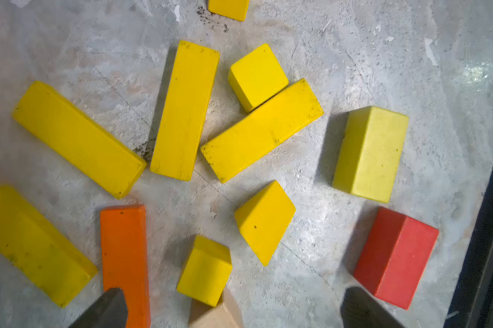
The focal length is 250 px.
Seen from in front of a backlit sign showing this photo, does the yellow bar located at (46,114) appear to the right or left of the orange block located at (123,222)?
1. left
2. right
1.
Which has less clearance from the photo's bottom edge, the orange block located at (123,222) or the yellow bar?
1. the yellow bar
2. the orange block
2.
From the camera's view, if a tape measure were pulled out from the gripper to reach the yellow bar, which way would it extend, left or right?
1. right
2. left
2.
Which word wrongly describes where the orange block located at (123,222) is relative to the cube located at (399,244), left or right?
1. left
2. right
2.
